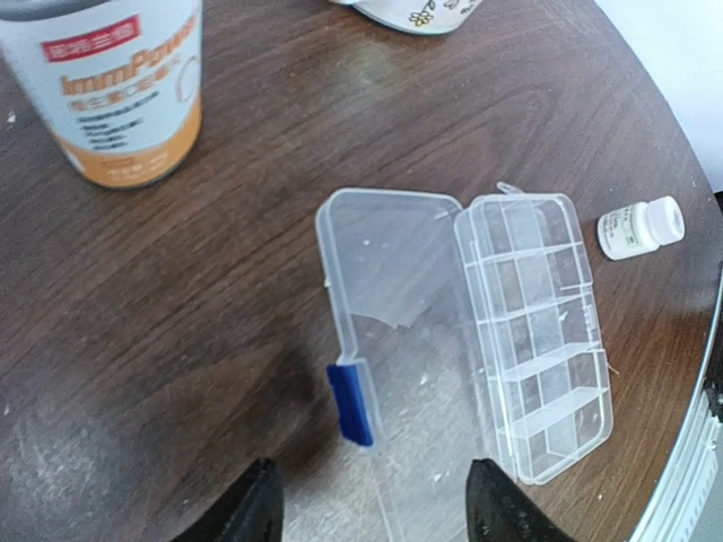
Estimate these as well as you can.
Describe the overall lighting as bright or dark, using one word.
Bright
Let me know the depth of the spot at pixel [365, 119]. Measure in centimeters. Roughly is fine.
15 cm.
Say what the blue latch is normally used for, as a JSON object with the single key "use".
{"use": "keeping a lid closed"}
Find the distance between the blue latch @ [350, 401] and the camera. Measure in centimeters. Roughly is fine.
10 cm.
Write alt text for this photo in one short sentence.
An open, clear plastic compartment box lies on a dark wooden table near a small white bottle and a white and orange container.
